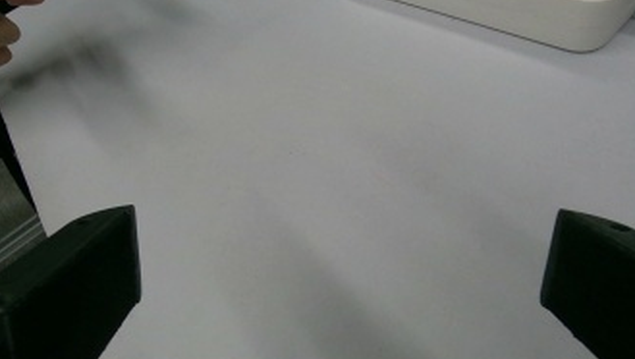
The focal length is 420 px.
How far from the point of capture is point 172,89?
283 millimetres

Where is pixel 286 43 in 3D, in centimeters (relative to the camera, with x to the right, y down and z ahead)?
(-2.1, -9.0, 27.9)

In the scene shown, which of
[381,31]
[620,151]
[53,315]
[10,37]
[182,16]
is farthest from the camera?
[182,16]

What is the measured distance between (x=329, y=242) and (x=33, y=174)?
21.5 centimetres

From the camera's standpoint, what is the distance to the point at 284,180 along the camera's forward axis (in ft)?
0.69

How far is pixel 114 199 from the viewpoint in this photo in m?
0.23

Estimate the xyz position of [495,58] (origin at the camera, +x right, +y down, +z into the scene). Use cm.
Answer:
(9.1, -6.2, 22.2)

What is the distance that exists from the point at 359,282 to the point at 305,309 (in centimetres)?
2.4

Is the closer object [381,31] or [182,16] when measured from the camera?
[381,31]

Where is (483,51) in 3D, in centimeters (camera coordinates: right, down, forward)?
(8.7, -6.8, 22.7)

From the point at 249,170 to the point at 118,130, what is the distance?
0.371 ft

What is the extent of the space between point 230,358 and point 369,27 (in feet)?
0.67

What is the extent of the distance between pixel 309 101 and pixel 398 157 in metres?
0.07

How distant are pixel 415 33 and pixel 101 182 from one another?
0.21 m

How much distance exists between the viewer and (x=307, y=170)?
0.692 feet

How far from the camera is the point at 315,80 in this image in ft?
0.82

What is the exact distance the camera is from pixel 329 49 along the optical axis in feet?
0.86

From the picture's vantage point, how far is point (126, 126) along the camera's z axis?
0.27 meters

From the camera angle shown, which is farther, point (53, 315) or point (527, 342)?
point (527, 342)

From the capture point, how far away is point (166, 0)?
36.4 centimetres

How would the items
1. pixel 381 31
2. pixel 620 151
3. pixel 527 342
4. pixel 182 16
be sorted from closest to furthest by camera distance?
pixel 527 342 < pixel 620 151 < pixel 381 31 < pixel 182 16

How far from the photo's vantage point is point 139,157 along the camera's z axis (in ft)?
0.82

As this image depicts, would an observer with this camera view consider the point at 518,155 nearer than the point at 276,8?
Yes
